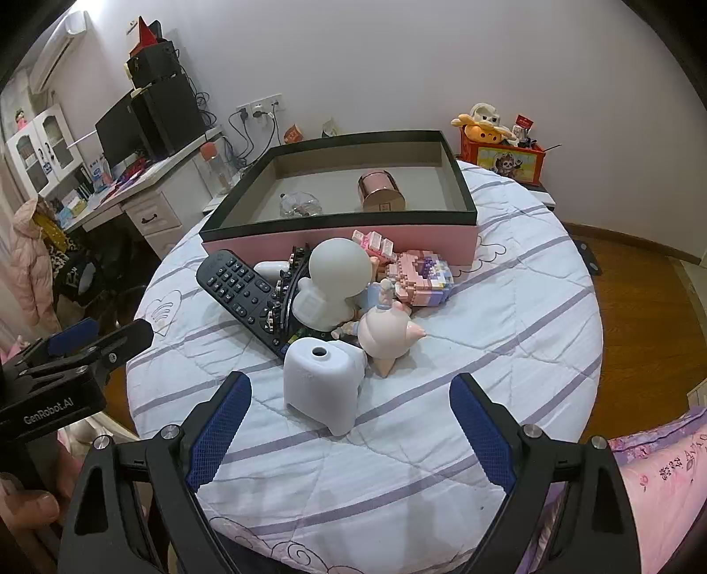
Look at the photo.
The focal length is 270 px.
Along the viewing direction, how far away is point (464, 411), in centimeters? 9.5 centimeters
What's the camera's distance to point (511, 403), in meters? 0.155 meters
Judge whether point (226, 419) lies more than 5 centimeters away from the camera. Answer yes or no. Yes
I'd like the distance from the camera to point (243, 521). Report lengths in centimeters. 13.3 centimeters
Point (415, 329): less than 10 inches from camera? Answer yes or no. Yes
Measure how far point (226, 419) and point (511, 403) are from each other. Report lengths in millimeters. 173 millimeters
